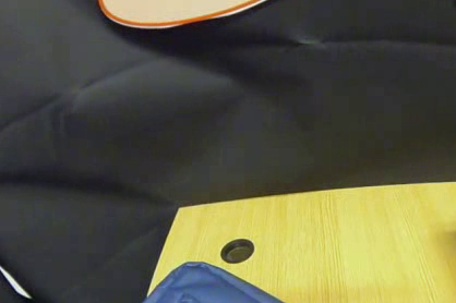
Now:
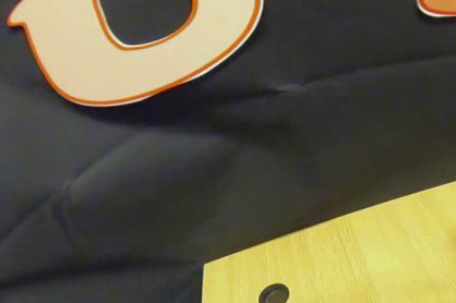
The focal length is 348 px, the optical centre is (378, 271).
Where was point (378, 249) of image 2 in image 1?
[354, 227]
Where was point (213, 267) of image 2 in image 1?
[186, 212]
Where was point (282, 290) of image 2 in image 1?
[247, 247]
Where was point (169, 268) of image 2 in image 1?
[144, 203]
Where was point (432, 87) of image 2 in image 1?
[452, 75]
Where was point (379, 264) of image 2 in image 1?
[351, 242]
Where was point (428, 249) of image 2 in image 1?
[406, 238]
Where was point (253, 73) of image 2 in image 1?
[280, 22]
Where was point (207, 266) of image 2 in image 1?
[182, 210]
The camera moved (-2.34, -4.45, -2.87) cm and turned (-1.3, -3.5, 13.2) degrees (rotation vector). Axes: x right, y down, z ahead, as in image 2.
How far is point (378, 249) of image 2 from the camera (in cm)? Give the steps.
Same point in image 1: (354, 227)
Lens distortion: too large to triangulate
Depth ≈ 61.4 cm
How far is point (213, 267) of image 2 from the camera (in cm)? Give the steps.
Same point in image 1: (186, 212)
Lens distortion: too large to triangulate
Depth ≈ 65.6 cm
